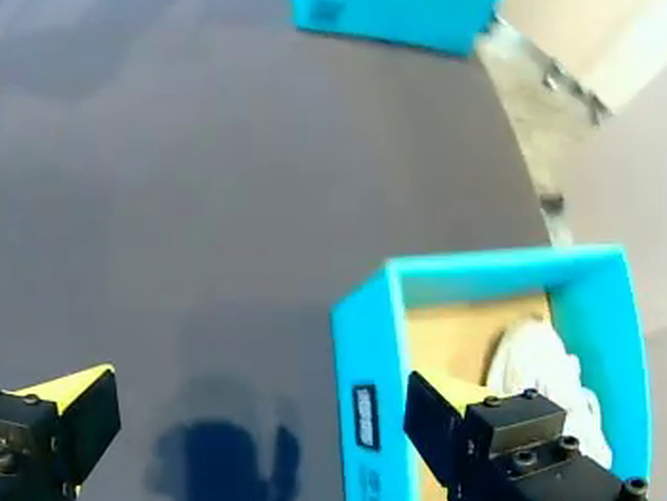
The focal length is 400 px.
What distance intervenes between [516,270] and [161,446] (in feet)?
1.149

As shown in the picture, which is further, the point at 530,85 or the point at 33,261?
the point at 530,85

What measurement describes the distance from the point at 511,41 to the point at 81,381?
8.875 feet

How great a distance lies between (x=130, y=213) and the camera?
371mm

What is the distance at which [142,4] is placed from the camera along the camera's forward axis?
0.477 m

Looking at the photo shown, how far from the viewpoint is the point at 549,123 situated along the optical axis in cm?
191.1

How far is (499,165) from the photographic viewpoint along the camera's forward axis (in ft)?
1.762

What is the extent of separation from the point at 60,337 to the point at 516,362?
44.5cm

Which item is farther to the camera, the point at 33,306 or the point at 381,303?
the point at 33,306

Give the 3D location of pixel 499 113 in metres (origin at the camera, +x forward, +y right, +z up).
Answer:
(0.583, 0.274, 0.211)

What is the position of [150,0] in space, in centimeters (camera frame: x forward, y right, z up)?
(48.3, -26.7, 38.4)

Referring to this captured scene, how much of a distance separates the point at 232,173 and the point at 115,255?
0.498 ft

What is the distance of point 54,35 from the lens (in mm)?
418

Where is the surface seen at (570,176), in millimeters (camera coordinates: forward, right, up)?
(1461, 1007, 284)

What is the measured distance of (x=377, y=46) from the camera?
55.9 centimetres

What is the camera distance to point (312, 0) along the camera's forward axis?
0.481 metres

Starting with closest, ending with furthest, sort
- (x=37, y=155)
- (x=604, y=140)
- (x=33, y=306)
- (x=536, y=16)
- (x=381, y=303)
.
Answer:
1. (x=381, y=303)
2. (x=33, y=306)
3. (x=37, y=155)
4. (x=604, y=140)
5. (x=536, y=16)

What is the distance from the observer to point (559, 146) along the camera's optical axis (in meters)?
1.863

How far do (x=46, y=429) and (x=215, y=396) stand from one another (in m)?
0.291

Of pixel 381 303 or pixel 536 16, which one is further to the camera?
pixel 536 16

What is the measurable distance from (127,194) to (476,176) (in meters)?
0.434

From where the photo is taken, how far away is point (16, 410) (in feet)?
0.206

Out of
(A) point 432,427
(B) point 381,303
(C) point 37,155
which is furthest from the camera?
(C) point 37,155
